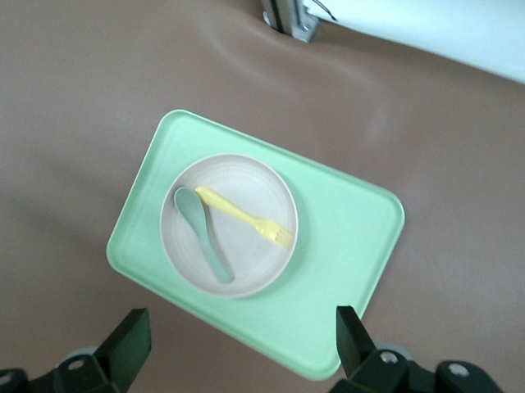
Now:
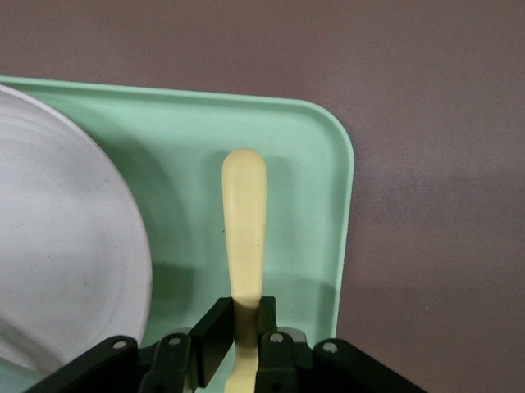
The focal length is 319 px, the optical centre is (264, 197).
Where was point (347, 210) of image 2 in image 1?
[393, 242]
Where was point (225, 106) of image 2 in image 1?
[356, 183]
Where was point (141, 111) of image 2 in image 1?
[321, 174]
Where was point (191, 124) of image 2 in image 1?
[340, 186]
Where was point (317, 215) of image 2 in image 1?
[379, 240]
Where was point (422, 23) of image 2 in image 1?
[451, 177]
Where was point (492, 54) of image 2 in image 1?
[480, 199]
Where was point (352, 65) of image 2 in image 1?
[415, 184]
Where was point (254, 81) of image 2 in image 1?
[371, 177]
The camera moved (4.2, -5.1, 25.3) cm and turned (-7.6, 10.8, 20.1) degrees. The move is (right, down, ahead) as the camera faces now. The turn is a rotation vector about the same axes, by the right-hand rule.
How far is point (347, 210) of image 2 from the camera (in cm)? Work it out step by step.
Match in image 1: (393, 242)
Lens distortion: small
Corrected for the turn = (393, 242) rotated by (7.6, -10.8, -20.1) degrees = (328, 165)
Shift in y = 165 - 210 = -45 px
Pixels from centre = 165 - 197 = -32 px
Depth = (focal length × move down - pixels from centre × move ahead) / shift = (319 × (-5.1) - (-32) × 25.3) / (-45) = (-1626.9 - (-809.6)) / (-45) = -817.3 / (-45) = 18.2 cm
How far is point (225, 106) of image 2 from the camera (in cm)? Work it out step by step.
Match in image 1: (356, 183)
Lens distortion: small
Corrected for the turn = (356, 183) rotated by (7.6, -10.8, -20.1) degrees = (278, 122)
Shift in x = 278 - 225 = 53 px
Pixels from centre = 278 - 264 = 14 px
Depth = (focal length × move right - pixels from centre × move ahead) / shift = (319 × 4.2 - 14 × 25.3) / 53 = (1339.8 - 354.2) / 53 = 985.6 / 53 = 18.6 cm
